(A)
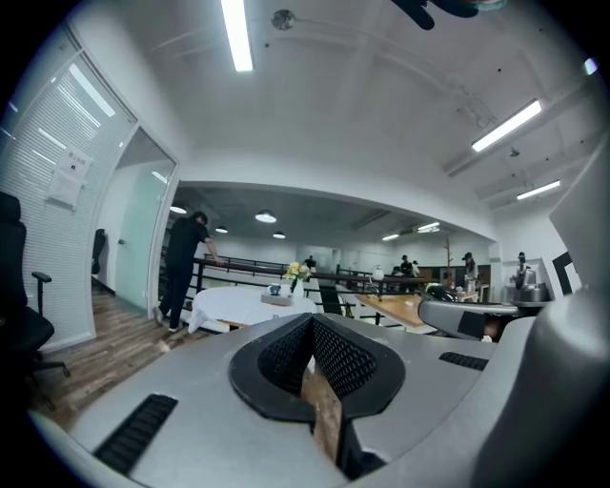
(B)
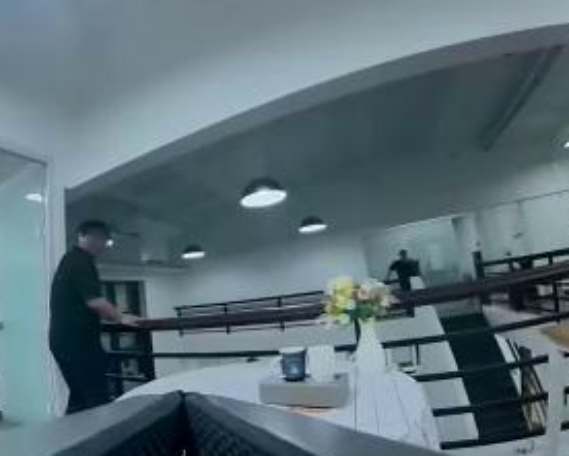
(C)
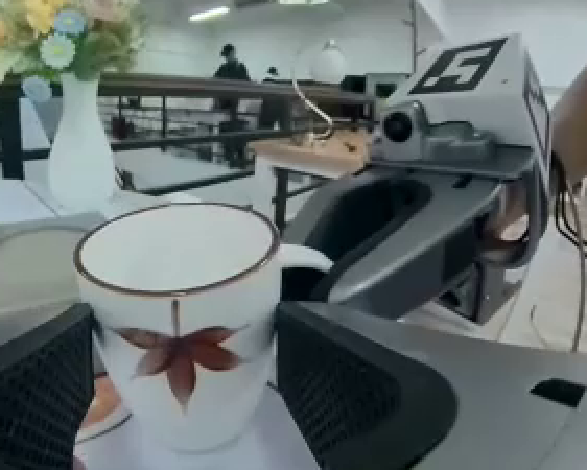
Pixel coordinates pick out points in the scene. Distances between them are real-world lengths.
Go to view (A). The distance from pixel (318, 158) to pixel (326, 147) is 27 cm.
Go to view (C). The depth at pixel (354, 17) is 473 cm.
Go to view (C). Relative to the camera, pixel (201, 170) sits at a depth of 342 cm.
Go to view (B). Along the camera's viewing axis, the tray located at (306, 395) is 81 cm out.
